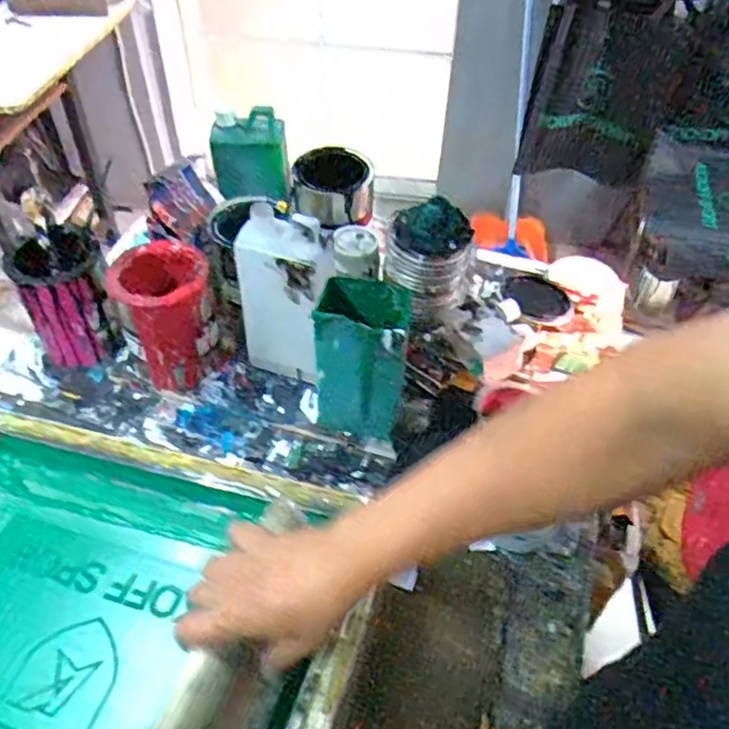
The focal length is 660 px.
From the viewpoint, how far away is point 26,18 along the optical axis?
1.774 meters

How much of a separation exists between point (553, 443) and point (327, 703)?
0.899 feet

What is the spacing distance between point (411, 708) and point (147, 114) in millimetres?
2028

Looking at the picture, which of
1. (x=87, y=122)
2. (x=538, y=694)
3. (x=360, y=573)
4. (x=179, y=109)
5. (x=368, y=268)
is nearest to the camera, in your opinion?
(x=360, y=573)

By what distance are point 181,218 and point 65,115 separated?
1.498m

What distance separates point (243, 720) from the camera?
485 millimetres

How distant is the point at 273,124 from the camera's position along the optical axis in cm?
83.7

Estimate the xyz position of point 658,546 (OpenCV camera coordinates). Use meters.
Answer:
(0.398, 0.246, 0.896)

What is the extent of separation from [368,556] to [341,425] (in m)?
0.322

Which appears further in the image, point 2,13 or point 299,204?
point 2,13

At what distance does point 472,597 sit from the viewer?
2.204 feet

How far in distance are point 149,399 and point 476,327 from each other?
0.409m

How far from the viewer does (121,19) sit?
1901mm

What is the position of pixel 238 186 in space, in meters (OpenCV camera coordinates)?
(-0.173, -0.246, 0.913)

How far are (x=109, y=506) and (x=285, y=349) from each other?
0.259 meters

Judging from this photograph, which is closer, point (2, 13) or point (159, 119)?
point (2, 13)

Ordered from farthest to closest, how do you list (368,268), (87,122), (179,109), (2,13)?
(179,109), (87,122), (2,13), (368,268)

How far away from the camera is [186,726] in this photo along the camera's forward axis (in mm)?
433

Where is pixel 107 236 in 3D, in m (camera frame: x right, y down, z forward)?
(-0.873, -0.434, 2.249)

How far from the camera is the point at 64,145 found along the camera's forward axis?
6.728ft

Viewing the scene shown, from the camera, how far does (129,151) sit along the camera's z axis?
216.3 centimetres

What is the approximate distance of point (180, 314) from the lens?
731 mm

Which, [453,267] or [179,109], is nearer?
[453,267]
